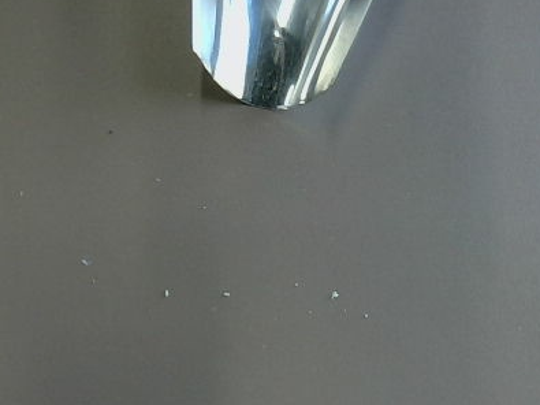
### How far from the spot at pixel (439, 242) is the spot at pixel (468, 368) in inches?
2.4 inches or so.

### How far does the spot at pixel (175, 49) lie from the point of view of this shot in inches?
Roughly 12.6 inches.

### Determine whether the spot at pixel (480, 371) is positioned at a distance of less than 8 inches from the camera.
no

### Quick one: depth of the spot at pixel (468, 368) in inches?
Looks like 11.7 inches.

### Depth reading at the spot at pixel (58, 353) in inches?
Looks like 11.9 inches.

